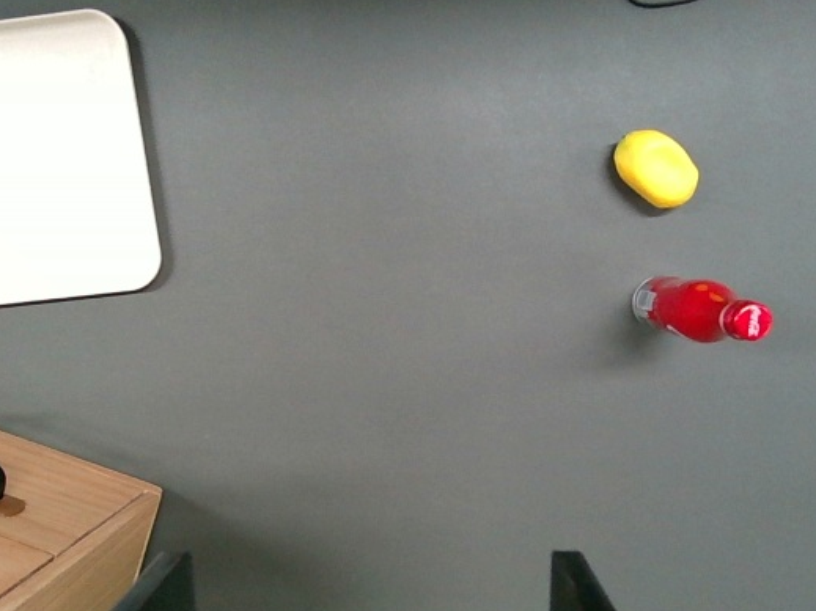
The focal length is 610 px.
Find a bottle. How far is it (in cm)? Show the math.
Position in the image: (700, 311)
Edges: (700, 343), (705, 280)
Size in the image = sqrt((705 - 700)**2 + (343 - 280)**2) = 63 px
Real size ~ 4.9 cm
Depth = focal length * real size / size in the image = 610 * 4.9 / 63 = 47.4 cm
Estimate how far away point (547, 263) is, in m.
0.59
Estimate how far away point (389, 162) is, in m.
0.58
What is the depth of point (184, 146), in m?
0.58
